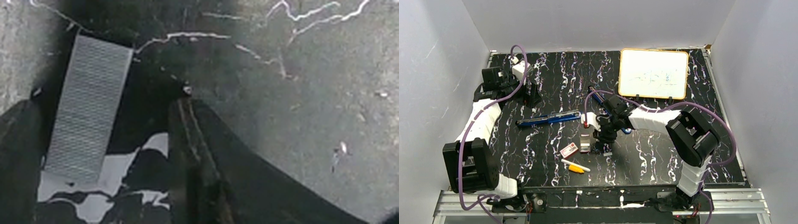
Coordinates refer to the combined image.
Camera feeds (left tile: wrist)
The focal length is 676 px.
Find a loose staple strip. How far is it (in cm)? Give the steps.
Position in the image: (84, 113)
Edges: (68, 182), (105, 41)
Apparent span = sqrt((105 - 68)**2 + (182 - 41)**2) = 146 px
True span ~ 3.5 cm
Distance from the camera = focal length * true span / apparent span = 676 * 3.5 / 146 = 16.2 cm
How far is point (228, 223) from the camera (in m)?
0.080
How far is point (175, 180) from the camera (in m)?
0.146
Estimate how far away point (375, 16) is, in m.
0.149
